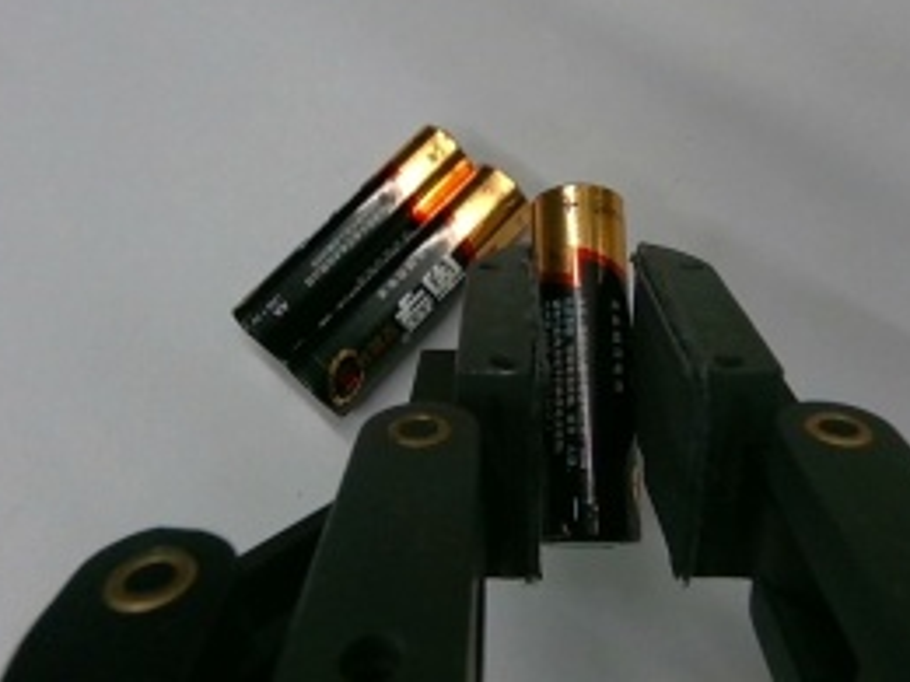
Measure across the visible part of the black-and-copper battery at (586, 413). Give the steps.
Actual size ≈ 4.1 cm
Opposite edges: (578, 186), (591, 539)
Size in pixels = √((591 − 578)² + (539 − 186)²) = 353 px
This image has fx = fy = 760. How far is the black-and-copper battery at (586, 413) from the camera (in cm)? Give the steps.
Depth = focal length × actual size ÷ size in pixels = 760 × 4.1 ÷ 353 = 8.8 cm
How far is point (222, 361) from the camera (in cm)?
14.0
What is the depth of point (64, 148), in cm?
16.8
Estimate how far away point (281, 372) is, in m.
0.137
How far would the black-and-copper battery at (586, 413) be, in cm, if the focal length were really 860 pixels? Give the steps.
Depth = focal length × actual size ÷ size in pixels = 860 × 4.1 ÷ 353 = 10.0 cm
